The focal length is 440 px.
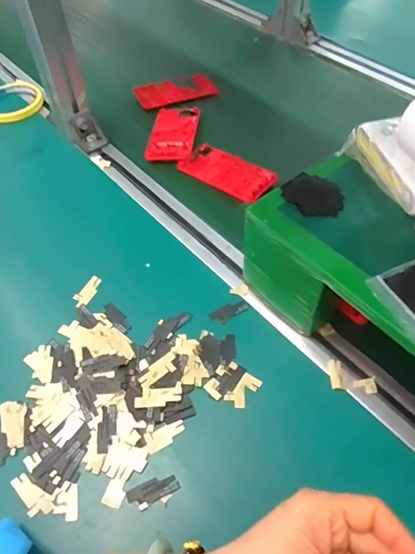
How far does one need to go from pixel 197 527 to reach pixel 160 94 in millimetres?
577

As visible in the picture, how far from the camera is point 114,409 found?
0.380 m

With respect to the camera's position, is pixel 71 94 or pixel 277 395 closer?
pixel 277 395

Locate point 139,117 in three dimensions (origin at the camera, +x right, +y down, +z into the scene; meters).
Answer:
(-0.103, -0.242, 0.668)

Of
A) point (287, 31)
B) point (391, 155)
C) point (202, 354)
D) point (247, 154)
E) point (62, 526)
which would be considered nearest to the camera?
point (62, 526)

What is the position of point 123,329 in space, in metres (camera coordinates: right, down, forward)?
(-0.082, 0.051, 0.428)

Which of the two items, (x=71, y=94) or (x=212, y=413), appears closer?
(x=212, y=413)

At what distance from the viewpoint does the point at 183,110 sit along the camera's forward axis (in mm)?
635

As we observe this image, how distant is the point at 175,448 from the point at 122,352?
0.099 meters

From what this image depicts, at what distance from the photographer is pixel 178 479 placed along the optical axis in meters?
0.348

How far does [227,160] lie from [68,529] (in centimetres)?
43.7

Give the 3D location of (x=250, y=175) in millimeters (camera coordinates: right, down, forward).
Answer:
(54, -128, 554)

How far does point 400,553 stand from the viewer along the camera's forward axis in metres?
0.245

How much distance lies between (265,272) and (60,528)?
265 mm

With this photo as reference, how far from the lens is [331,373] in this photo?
39.3 cm

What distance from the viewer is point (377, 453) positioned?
1.165ft

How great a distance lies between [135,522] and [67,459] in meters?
0.075

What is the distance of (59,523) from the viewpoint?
33.3cm

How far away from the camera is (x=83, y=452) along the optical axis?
0.360 m

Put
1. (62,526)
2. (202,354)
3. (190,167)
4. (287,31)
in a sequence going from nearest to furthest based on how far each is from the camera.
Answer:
(62,526)
(202,354)
(190,167)
(287,31)

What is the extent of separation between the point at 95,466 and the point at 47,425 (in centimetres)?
5.6

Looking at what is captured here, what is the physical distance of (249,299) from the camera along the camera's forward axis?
1.467 ft

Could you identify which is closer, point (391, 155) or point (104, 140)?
point (391, 155)
